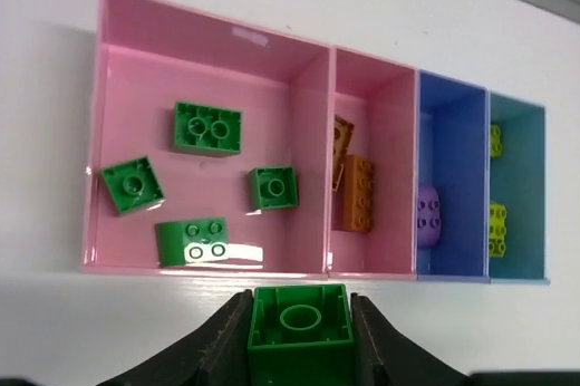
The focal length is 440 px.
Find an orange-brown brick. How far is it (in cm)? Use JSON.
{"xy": [357, 167], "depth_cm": 36.8}
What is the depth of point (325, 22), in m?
0.391
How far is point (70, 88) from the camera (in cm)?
30.1
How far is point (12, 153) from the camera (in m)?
0.284
